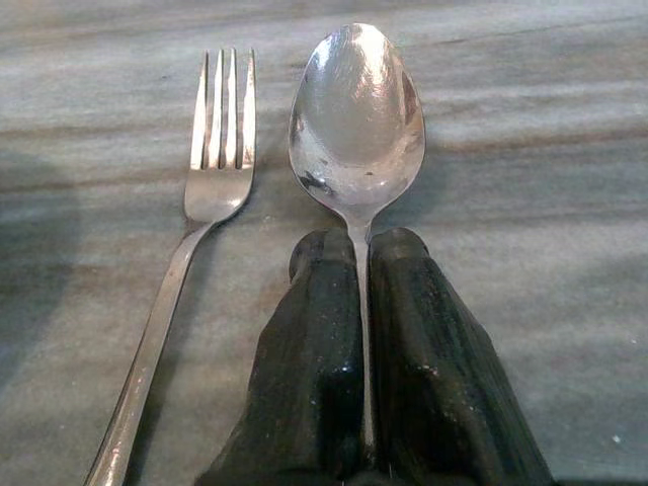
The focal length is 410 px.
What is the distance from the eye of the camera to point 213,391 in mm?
90

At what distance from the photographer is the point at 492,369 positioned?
63 millimetres

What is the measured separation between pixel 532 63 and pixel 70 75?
0.219 meters

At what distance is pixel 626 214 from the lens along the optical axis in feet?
0.377

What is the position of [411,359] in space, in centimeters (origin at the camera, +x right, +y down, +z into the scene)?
(1.3, 1.8, 6.1)

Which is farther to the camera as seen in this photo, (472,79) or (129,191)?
(472,79)

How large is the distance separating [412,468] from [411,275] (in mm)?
32

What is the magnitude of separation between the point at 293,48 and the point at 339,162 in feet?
0.361

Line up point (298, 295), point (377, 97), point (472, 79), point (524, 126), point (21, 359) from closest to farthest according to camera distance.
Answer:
1. point (298, 295)
2. point (21, 359)
3. point (377, 97)
4. point (524, 126)
5. point (472, 79)

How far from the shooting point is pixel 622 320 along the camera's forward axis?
0.094 metres

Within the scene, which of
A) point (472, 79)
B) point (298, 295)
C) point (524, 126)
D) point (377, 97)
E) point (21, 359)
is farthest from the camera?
point (472, 79)

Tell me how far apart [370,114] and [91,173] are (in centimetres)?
10.1

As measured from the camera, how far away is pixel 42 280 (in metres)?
0.116

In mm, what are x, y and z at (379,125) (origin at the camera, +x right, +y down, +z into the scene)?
(17, -34, 124)

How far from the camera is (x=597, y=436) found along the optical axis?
0.079 metres

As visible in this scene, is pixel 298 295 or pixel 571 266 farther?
pixel 571 266

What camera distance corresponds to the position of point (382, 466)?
0.072 metres

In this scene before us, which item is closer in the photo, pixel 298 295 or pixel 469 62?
pixel 298 295

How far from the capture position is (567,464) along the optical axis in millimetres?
76

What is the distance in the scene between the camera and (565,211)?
0.117 m

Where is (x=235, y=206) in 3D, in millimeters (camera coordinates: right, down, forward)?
(-27, -10, 127)

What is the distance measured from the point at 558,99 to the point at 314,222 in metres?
0.108

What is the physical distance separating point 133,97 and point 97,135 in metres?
0.029
